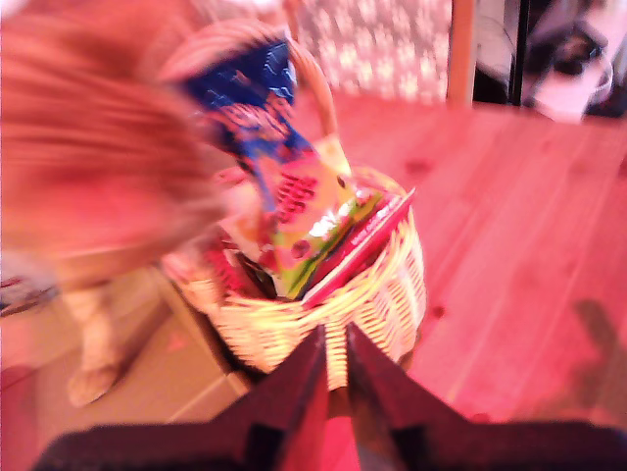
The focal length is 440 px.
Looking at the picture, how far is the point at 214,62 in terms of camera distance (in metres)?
0.267

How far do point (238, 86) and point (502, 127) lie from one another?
41.7cm

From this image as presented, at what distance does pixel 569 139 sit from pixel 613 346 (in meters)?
0.282

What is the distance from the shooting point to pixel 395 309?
32.4cm

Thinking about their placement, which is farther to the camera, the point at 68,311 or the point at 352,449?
the point at 68,311

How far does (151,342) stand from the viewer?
440mm

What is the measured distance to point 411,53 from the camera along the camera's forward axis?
2.137 feet

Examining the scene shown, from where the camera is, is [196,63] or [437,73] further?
[437,73]

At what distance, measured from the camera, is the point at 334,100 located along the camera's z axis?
2.393ft

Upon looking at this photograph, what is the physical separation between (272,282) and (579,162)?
1.292ft

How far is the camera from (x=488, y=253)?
0.434m

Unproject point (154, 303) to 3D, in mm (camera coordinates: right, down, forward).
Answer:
(-179, 68, 480)

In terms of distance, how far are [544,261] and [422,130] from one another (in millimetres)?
268

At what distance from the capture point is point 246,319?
0.299 m

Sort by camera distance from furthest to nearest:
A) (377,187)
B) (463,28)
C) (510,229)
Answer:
(463,28), (510,229), (377,187)

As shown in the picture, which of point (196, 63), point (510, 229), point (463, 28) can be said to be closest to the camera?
point (196, 63)

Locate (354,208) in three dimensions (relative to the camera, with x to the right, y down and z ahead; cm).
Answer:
(2.4, -2.3, 30.9)

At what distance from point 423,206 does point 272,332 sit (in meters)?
0.269

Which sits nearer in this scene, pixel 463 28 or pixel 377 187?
pixel 377 187

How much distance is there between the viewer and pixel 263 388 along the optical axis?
0.093 m

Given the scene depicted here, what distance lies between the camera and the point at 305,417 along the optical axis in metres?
0.093

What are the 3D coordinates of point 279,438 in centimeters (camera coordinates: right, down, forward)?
(-0.7, 3.2, 7.3)

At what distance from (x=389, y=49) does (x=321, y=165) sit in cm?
44.2
